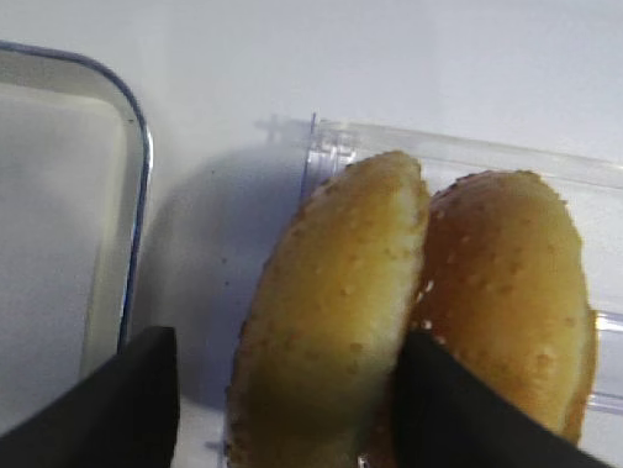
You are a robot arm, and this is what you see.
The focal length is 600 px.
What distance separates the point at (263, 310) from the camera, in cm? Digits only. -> 11.9
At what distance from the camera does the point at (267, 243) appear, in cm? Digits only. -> 21.7
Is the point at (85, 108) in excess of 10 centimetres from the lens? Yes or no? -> yes
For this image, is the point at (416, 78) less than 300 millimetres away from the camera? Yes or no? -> yes
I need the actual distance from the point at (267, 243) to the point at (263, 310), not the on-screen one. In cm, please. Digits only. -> 9.9
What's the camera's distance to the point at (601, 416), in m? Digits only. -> 0.219
